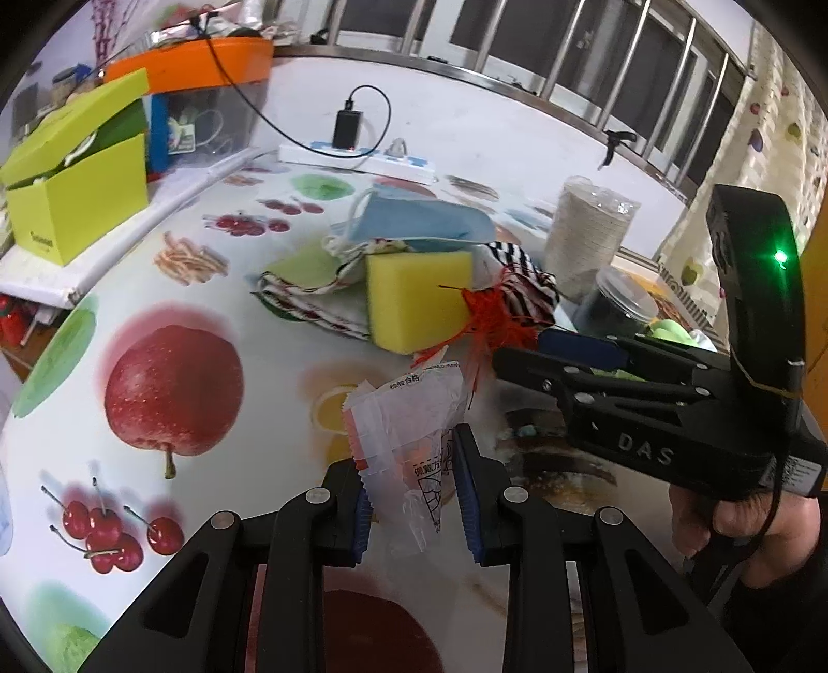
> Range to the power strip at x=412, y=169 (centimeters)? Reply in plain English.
In this image, the depth of the power strip at x=412, y=169 is roughly 44.1 cm.
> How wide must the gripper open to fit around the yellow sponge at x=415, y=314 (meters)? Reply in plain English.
From the image, the width of the yellow sponge at x=415, y=314 is estimated at 0.051 m.
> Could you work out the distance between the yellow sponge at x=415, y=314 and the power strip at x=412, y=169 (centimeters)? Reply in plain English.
In the real scene, the yellow sponge at x=415, y=314 and the power strip at x=412, y=169 are separated by 39.3 cm, point to point.
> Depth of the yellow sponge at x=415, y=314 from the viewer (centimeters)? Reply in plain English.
From the lens, the yellow sponge at x=415, y=314 is about 15.3 cm away.
